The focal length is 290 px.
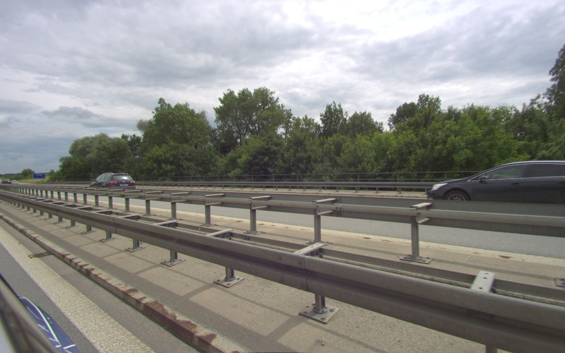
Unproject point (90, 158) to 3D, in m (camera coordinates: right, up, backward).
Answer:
(-46.76, 4.25, -73.32)

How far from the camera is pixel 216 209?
9.34 meters

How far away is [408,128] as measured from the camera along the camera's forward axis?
3881 cm

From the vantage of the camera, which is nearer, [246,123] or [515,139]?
[515,139]

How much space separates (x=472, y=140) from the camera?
79.0 feet

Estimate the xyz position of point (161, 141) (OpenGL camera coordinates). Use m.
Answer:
(-24.64, 7.07, -62.26)

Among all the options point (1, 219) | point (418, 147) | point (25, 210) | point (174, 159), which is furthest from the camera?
point (174, 159)

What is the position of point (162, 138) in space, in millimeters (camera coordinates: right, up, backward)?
(-26736, 8327, -67807)

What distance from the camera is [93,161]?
240ft

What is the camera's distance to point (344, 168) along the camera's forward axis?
2979 centimetres

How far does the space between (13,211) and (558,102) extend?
55491 mm

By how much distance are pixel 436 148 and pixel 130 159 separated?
7097cm

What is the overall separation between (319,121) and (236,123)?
27.1 meters

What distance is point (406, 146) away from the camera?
26.9 m

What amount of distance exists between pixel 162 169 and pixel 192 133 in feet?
36.1

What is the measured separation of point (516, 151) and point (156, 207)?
26610mm

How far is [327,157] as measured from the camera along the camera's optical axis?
35.9m

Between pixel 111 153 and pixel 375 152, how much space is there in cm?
6543

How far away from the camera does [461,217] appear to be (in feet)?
10.9

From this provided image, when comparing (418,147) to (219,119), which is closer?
(418,147)

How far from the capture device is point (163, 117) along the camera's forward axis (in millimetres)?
63959

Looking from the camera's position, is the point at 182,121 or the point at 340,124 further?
the point at 182,121

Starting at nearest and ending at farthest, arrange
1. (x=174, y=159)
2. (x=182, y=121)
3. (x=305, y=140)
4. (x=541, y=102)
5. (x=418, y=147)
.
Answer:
(x=418, y=147) → (x=305, y=140) → (x=541, y=102) → (x=174, y=159) → (x=182, y=121)
